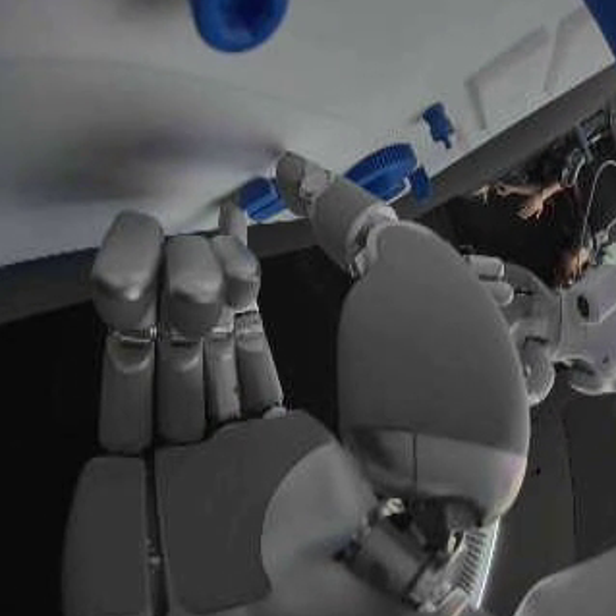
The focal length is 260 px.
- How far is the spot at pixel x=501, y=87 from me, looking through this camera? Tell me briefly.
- Looks like 106 millimeters.
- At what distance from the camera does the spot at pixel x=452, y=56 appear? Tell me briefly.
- Looks like 80 millimeters.
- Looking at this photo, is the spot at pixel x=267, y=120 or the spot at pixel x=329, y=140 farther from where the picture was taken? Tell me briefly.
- It would be the spot at pixel x=329, y=140.
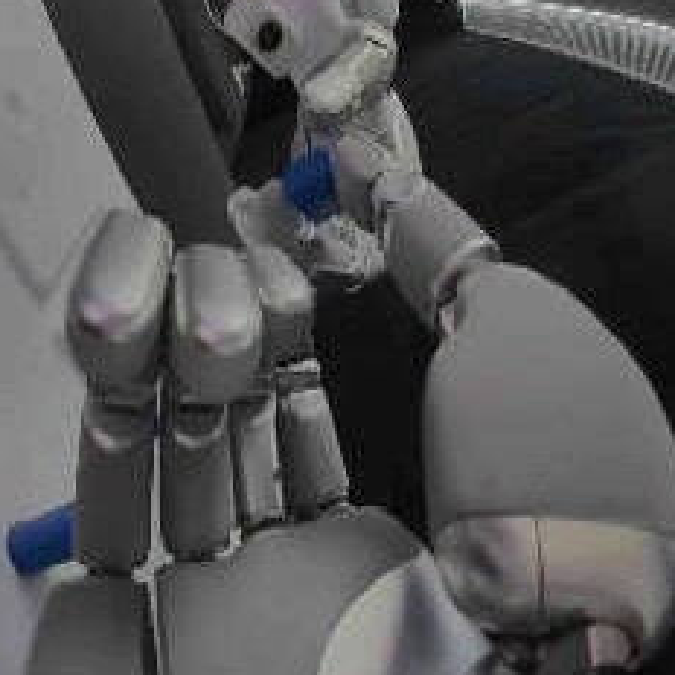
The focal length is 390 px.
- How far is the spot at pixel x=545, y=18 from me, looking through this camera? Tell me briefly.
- Looks like 1652 millimeters.
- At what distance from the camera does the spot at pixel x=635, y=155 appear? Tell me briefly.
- Looks like 1119 millimeters.
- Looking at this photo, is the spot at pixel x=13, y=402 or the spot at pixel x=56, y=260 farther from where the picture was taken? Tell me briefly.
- It would be the spot at pixel x=56, y=260.
